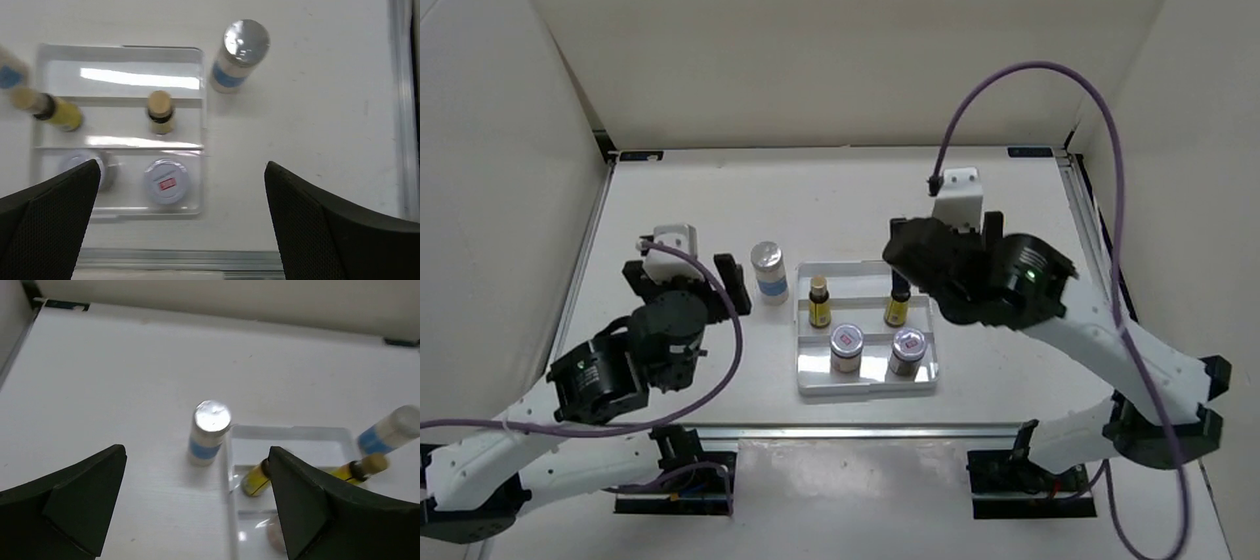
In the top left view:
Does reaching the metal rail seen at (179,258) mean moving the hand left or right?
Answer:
left
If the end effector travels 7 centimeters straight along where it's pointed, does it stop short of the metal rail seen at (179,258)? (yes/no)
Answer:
No.
